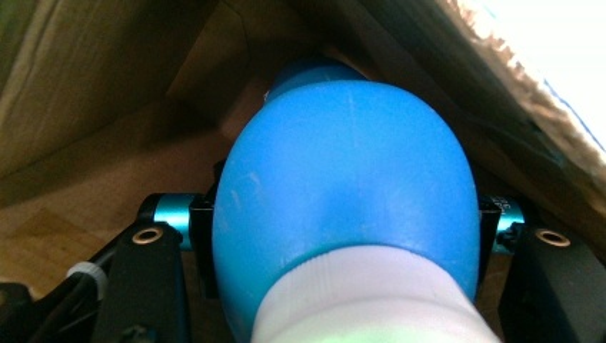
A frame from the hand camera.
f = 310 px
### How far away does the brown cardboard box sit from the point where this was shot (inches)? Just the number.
4.4

